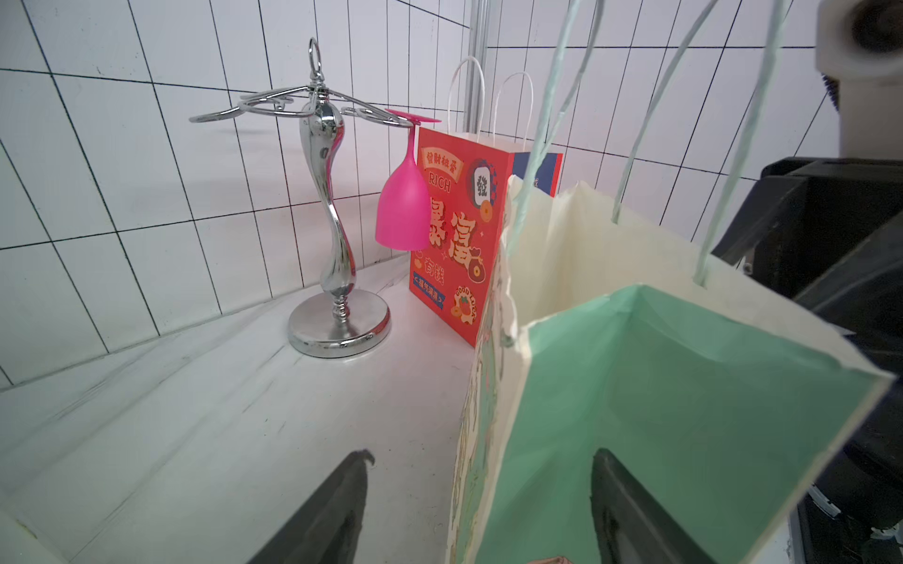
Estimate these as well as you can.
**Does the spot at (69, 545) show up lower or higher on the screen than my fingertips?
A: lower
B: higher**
A

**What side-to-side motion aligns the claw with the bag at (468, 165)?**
right by 0.2 cm

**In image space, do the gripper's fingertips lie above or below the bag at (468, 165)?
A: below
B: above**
A

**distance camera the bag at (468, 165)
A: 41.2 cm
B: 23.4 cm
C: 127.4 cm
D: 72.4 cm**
A

